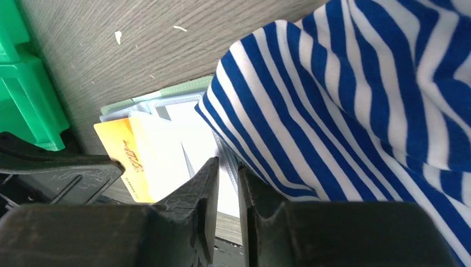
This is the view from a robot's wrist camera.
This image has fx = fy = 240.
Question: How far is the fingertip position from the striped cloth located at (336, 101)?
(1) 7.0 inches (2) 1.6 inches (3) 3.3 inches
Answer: (3)

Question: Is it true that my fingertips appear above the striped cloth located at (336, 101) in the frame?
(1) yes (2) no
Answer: (2)

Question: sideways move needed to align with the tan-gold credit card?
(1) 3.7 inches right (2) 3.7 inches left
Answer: (2)

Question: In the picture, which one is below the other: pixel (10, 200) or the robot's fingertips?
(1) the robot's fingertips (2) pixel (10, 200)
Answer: (2)

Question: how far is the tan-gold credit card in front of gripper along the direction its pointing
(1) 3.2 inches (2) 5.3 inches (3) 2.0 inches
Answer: (3)

